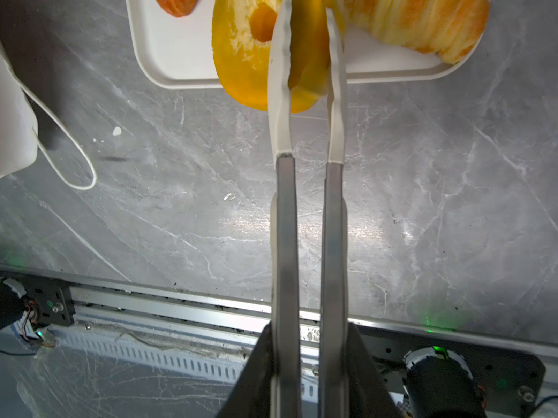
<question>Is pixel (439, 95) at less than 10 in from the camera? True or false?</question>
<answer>true</answer>
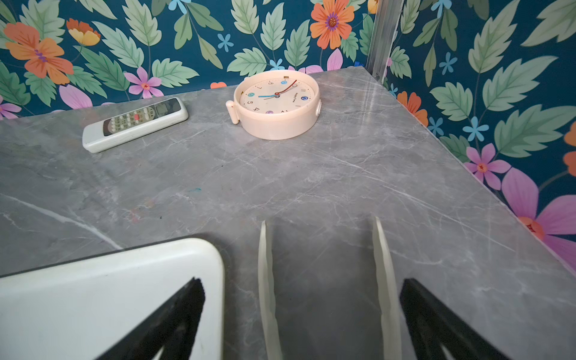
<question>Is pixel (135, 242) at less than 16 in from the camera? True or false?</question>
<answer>true</answer>
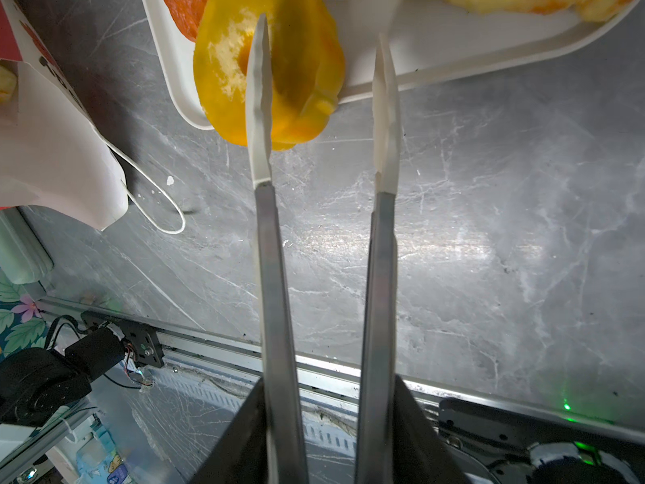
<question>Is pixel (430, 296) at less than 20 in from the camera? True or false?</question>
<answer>true</answer>
